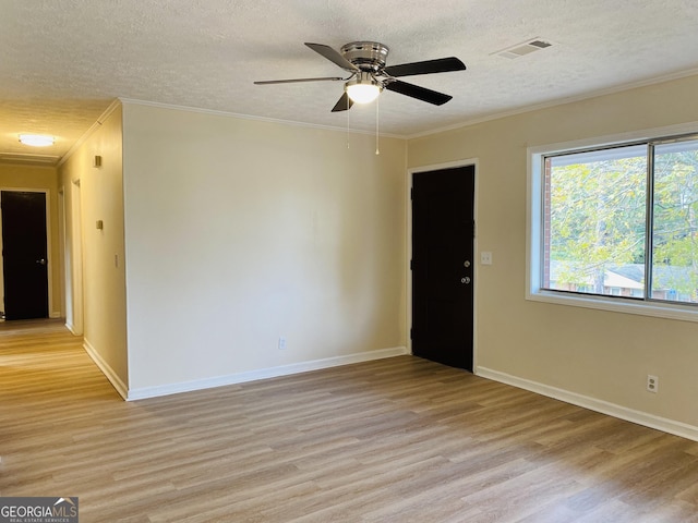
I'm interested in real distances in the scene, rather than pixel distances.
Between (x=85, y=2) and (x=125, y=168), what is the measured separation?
1.94m

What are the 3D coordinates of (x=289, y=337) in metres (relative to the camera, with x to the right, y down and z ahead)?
(-0.60, 0.77, 5.04)

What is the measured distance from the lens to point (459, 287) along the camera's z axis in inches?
204

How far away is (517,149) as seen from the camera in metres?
4.52

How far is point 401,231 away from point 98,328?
3.49m

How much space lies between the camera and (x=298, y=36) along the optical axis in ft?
8.93

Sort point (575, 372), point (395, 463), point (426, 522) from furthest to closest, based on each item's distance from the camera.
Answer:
point (575, 372)
point (395, 463)
point (426, 522)

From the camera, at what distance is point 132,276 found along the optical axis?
4.18 m

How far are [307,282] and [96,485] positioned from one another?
9.00 feet

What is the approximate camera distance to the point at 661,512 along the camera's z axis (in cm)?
255

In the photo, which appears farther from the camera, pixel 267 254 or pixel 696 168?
pixel 267 254

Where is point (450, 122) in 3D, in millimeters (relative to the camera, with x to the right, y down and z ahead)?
(1017, -1387, 4973)

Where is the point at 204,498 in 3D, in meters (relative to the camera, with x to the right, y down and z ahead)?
(-0.77, 1.27, 2.66)

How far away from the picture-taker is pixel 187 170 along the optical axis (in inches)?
173

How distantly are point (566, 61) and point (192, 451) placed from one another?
136 inches

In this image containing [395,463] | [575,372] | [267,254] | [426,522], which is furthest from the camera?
[267,254]

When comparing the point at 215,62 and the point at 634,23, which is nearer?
the point at 634,23

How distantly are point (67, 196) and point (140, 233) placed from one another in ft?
12.7

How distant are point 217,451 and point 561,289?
10.2ft

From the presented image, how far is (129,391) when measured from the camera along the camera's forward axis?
4.18 m

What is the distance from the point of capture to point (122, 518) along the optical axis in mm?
2471

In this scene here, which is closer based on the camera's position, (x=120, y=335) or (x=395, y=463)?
(x=395, y=463)

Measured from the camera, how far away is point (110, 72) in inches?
132
